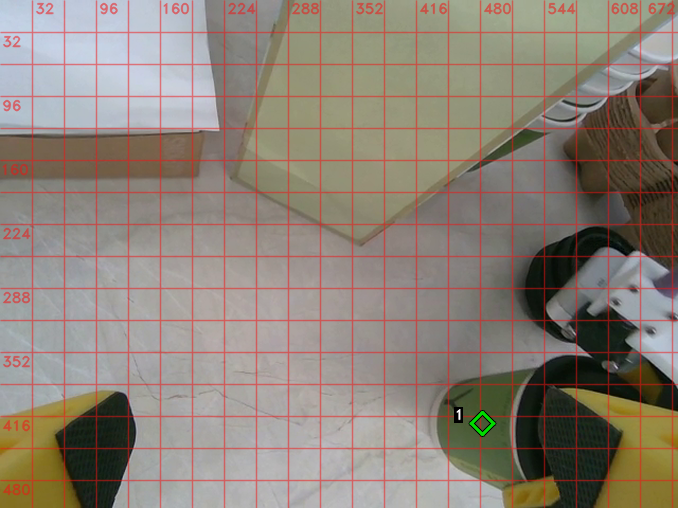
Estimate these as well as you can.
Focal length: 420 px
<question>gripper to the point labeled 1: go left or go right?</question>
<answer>right</answer>
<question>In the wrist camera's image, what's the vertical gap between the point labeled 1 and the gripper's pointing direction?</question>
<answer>0.121 meters down</answer>
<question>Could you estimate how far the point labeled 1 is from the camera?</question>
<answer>approx. 0.240 meters</answer>
